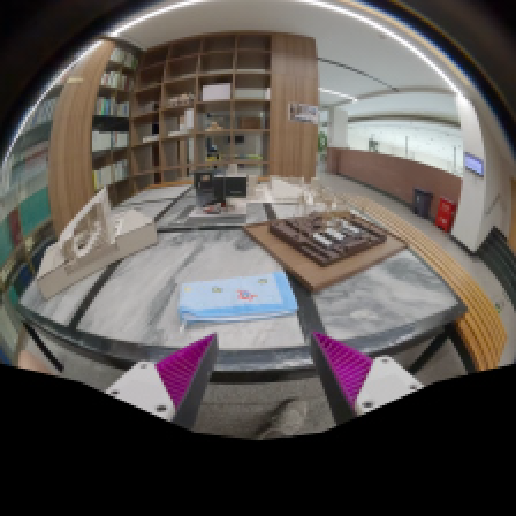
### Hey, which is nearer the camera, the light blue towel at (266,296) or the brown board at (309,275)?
The light blue towel.

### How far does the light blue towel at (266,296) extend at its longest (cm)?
24.4 centimeters.

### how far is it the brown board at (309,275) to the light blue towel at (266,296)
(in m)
0.153 meters.

